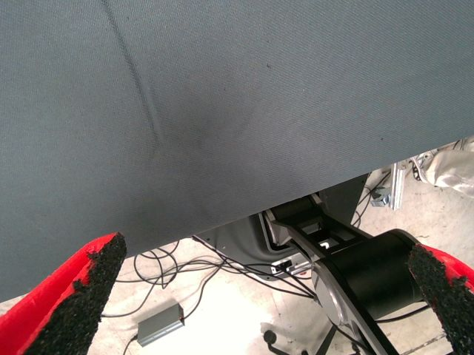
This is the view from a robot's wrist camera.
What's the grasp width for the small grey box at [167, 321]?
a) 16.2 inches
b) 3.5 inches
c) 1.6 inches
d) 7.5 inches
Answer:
b
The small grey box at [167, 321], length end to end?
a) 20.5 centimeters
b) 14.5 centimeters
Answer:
a
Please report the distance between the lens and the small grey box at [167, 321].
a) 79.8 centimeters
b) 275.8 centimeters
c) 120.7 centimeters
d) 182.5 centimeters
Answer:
c
